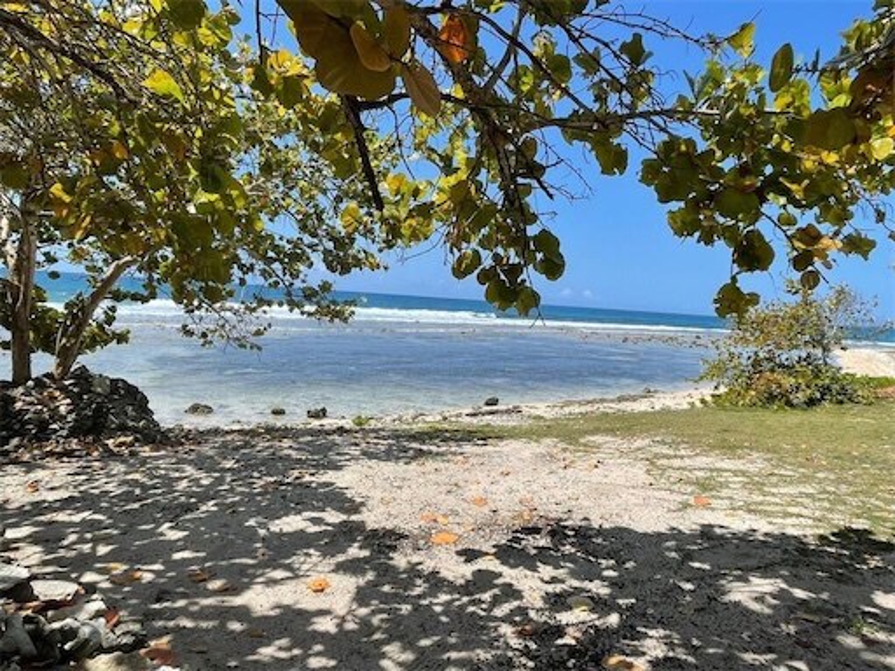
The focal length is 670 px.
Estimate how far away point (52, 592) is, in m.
3.288
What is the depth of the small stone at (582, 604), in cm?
352.9
